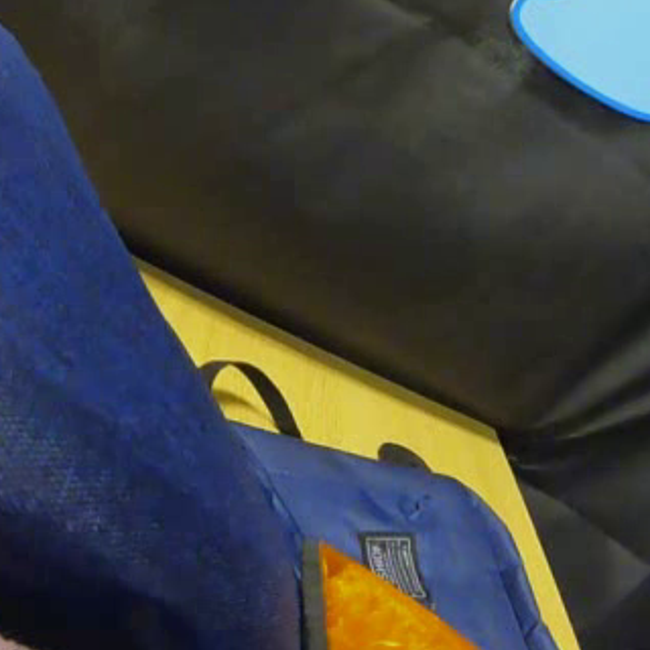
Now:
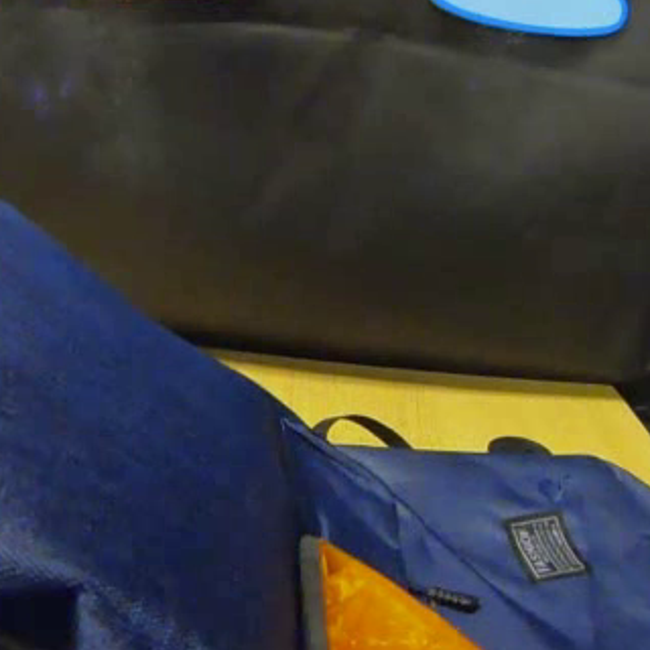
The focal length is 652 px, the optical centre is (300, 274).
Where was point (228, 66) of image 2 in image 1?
[296, 6]
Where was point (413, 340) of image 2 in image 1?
[336, 324]
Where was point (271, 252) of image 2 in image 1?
[245, 195]
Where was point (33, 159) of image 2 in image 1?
[61, 23]
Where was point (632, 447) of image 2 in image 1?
[499, 488]
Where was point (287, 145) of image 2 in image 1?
[312, 101]
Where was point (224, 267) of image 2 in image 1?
[194, 193]
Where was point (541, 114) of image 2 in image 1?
[553, 163]
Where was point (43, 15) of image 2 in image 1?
out of view
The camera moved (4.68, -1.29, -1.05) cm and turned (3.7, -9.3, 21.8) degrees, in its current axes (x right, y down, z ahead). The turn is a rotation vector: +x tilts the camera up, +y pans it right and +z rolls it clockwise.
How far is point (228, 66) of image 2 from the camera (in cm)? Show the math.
Same point in image 1: (296, 6)
Lens distortion: too large to triangulate
Depth by eye ≈ 47.7 cm
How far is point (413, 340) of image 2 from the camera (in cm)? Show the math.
Same point in image 1: (336, 324)
Lens distortion: too large to triangulate
Depth by eye ≈ 58.0 cm
